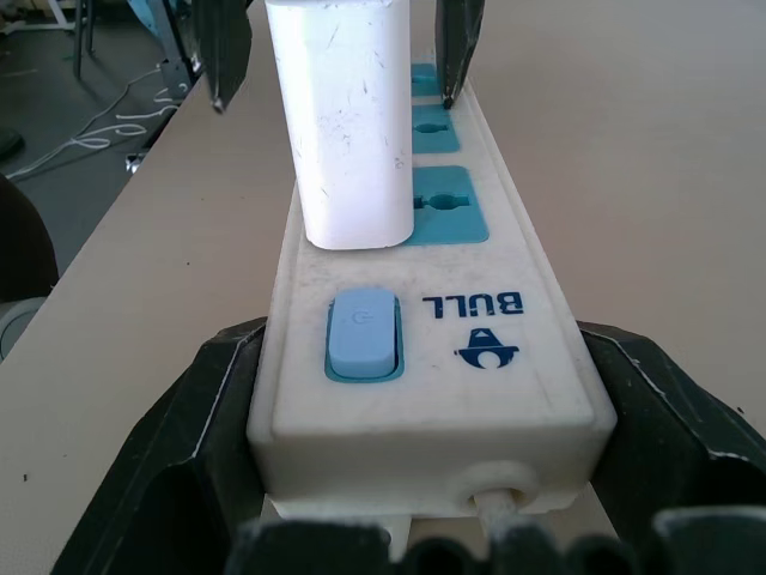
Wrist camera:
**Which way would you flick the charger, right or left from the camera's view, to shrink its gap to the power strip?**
right

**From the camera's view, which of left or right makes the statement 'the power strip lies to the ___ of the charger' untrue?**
left

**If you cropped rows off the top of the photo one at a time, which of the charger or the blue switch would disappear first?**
the charger

